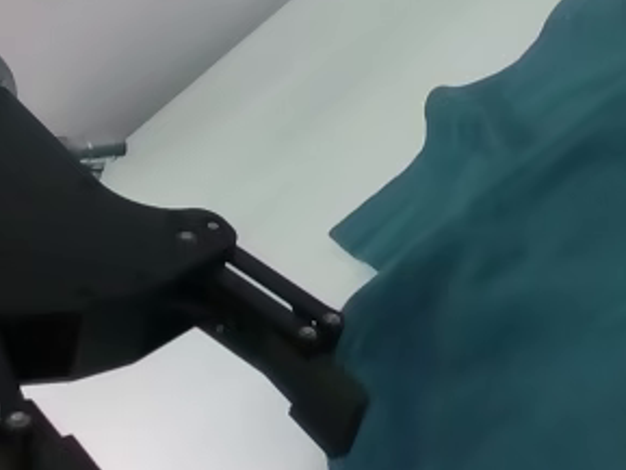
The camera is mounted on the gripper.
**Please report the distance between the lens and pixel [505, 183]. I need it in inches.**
Roughly 19.9 in.

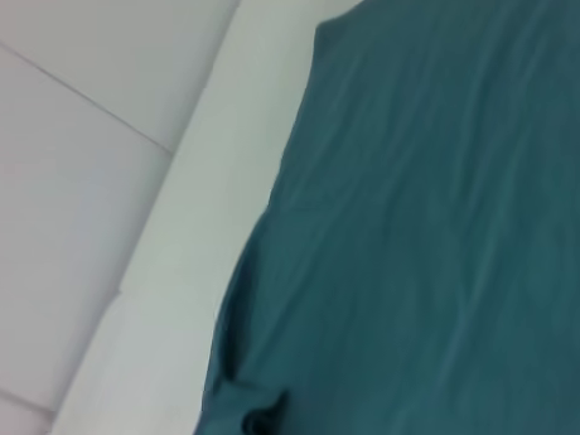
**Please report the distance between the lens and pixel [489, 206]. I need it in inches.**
Roughly 17.9 in.

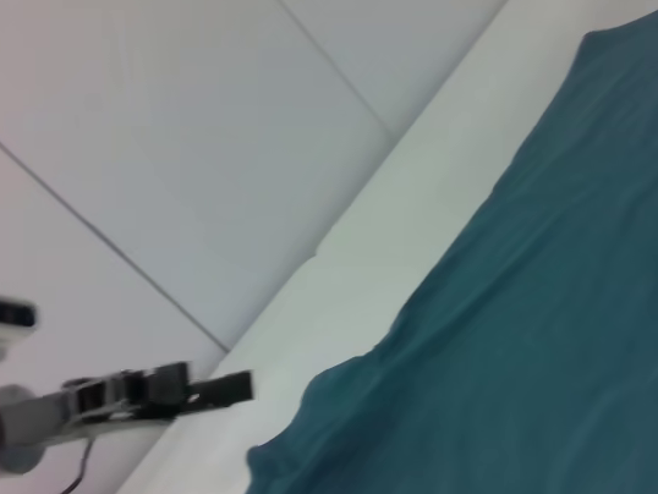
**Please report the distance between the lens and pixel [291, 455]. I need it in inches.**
Roughly 23.1 in.

